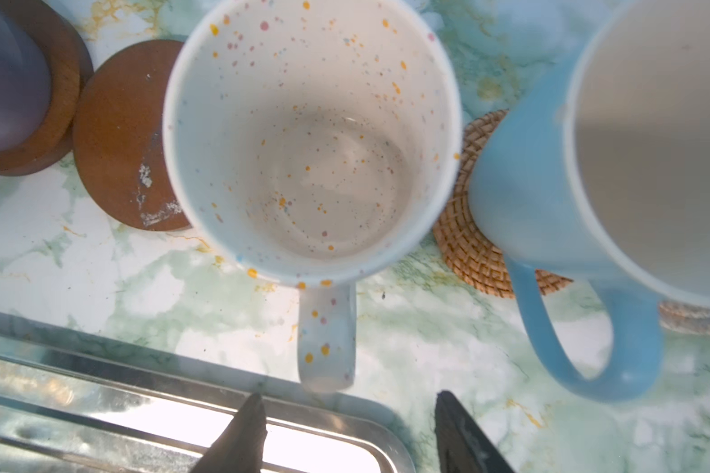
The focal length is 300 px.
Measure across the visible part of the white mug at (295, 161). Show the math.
Real size: about 8.7 cm
Endpoints: (165, 93), (427, 231)
Size in pixels = sqrt((427 - 165)^2 + (231 - 93)^2) = 296 px
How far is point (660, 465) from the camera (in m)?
0.181
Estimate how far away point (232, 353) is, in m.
0.190
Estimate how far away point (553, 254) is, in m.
0.104
